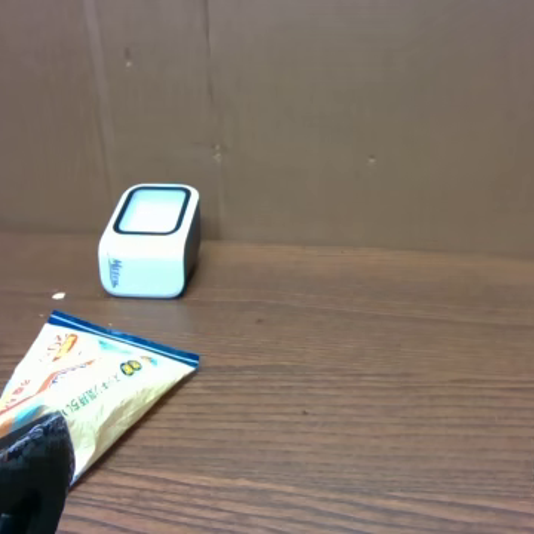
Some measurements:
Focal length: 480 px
the snack bag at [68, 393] lateral displacement from the gripper axis (m; positive means right): -0.144
the scanner distance (gripper tips) (m): 0.432
the snack bag range from camera (m): 0.294
